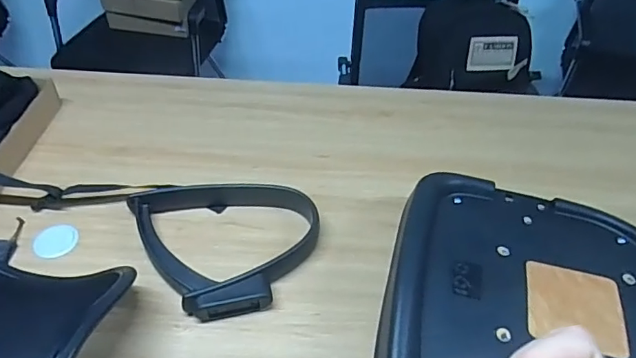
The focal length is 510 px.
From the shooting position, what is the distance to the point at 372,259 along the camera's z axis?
0.824 meters

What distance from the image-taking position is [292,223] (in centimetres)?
88.7

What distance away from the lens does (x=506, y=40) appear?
133.2 centimetres

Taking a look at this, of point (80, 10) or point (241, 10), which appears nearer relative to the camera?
point (80, 10)

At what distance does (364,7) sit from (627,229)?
92.5 cm

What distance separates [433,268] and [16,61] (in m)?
2.242

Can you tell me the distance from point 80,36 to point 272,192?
1.463m

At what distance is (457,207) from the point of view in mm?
822

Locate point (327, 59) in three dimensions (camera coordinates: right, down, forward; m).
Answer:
(0.046, -0.591, 2.526)

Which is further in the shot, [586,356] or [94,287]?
[94,287]

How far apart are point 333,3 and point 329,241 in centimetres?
176.2

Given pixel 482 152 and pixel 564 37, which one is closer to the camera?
pixel 482 152

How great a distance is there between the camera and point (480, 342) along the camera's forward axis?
0.653 meters

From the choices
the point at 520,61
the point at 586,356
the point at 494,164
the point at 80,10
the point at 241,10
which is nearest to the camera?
the point at 586,356

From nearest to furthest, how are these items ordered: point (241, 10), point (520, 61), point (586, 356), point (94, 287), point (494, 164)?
point (586, 356), point (94, 287), point (494, 164), point (520, 61), point (241, 10)

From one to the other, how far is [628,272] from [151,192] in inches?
29.97

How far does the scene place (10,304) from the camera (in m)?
0.694

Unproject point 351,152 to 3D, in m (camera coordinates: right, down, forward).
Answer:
(0.069, -0.054, 1.050)

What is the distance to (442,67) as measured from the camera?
4.299ft

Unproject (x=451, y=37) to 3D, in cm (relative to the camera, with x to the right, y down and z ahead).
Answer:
(33.5, -35.6, 128.6)

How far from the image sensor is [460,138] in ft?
3.524

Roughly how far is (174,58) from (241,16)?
0.407 m

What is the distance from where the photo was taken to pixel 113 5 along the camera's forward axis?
1922 millimetres
